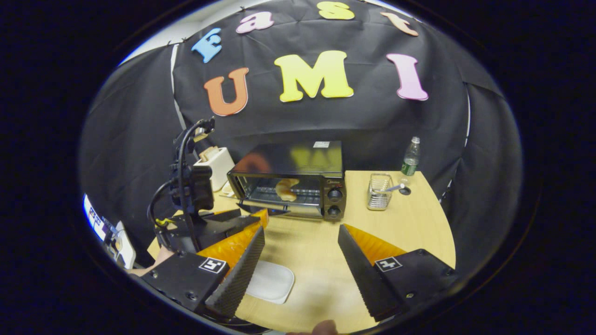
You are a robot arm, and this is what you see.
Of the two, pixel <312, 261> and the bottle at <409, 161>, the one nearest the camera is pixel <312, 261>.
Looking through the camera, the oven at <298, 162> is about 41.7 cm away.
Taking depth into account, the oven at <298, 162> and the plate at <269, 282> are 38.5 cm apart.
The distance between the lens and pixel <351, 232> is 11.9 cm.
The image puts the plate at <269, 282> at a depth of 27.3 cm.
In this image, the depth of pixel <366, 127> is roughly 62.5 cm.
